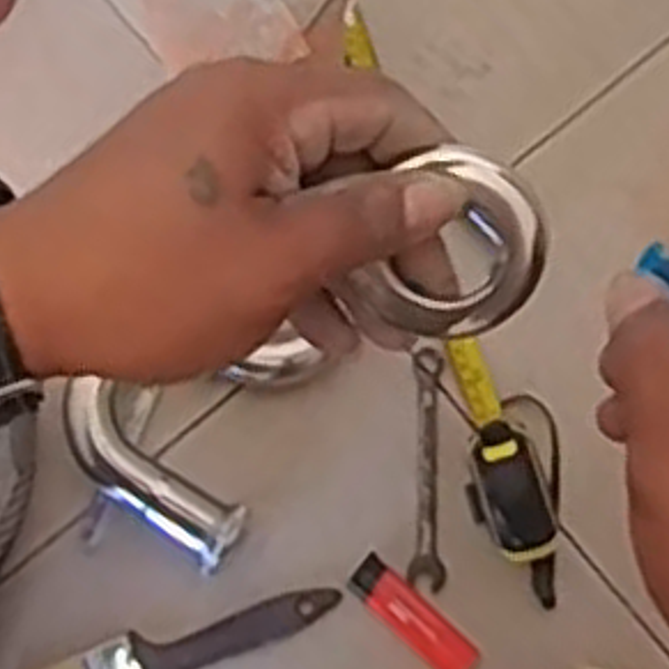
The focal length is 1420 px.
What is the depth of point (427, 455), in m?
0.828
